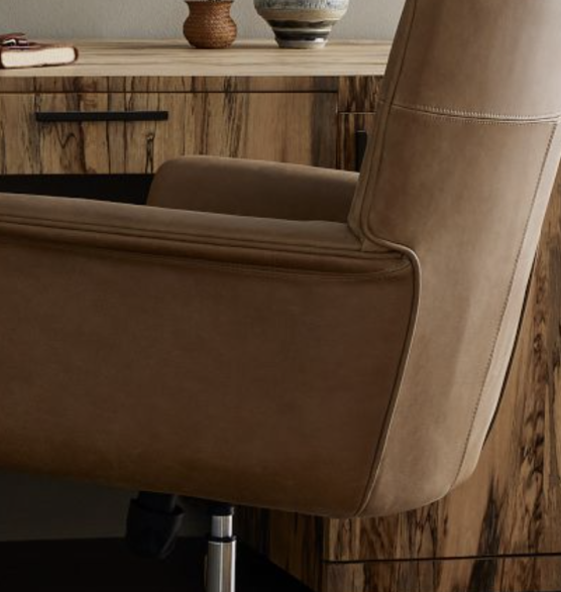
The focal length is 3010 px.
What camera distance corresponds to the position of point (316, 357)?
3.37m

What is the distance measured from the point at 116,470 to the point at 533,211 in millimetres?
572

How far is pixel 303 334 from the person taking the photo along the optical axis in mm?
3366

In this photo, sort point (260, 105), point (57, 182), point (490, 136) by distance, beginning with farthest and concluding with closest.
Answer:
point (57, 182) > point (260, 105) > point (490, 136)

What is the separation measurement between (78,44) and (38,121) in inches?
35.7

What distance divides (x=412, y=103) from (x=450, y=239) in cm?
18

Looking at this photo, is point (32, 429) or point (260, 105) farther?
point (260, 105)

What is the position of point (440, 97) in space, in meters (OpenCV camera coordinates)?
(0.17, -0.21, 3.25)

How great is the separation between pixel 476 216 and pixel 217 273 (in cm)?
30

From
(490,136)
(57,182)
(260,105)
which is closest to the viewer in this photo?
(490,136)

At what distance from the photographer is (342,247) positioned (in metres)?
3.31

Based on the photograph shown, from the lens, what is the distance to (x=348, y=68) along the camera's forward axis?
4.49 metres

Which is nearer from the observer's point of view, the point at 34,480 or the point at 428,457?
the point at 428,457

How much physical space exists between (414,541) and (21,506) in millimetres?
1065

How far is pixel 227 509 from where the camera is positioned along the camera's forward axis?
12.5 feet

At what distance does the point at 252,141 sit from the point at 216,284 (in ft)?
3.28

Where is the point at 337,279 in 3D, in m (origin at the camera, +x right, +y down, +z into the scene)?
(0.06, -0.02, 3.33)

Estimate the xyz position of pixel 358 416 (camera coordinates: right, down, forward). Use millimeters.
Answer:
(87, 134, 3366)

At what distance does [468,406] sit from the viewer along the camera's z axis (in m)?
3.54

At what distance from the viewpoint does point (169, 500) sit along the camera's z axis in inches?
144

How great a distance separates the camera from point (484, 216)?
3.37 metres

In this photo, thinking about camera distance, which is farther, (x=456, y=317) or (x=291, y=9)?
(x=291, y=9)

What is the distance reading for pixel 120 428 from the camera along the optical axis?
3446mm
